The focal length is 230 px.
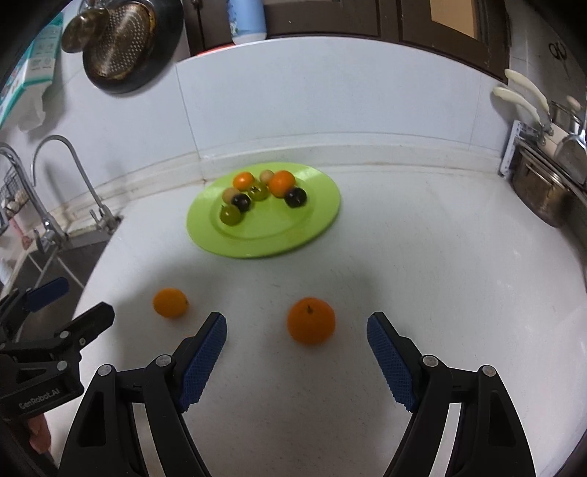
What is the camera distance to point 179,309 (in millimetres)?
201

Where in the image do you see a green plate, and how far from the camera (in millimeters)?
(315, 217), 281 millimeters

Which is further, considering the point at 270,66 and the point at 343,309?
the point at 270,66

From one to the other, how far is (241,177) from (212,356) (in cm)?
30.2

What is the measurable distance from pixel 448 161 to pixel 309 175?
1.059 feet

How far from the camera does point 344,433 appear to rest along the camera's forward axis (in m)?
0.13

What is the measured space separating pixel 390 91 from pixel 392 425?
464 millimetres

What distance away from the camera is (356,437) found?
126 millimetres

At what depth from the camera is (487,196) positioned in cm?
32.1

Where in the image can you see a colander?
(117, 44)

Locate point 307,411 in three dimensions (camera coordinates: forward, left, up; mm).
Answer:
(146, -9, -125)

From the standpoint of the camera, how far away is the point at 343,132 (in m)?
0.36

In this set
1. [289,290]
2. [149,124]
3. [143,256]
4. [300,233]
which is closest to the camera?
[289,290]

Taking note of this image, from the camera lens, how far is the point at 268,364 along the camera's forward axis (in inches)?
6.92

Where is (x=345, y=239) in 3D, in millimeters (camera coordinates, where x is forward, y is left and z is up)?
(270, -59, 16)

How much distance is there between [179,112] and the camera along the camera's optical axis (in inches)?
12.14

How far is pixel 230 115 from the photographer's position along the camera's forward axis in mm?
330

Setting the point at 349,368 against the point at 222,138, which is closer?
the point at 349,368

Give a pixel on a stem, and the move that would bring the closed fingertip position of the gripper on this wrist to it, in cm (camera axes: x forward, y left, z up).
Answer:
(310, 309), offset (4.2, -0.9, -0.8)

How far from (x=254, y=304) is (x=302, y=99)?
0.33 meters
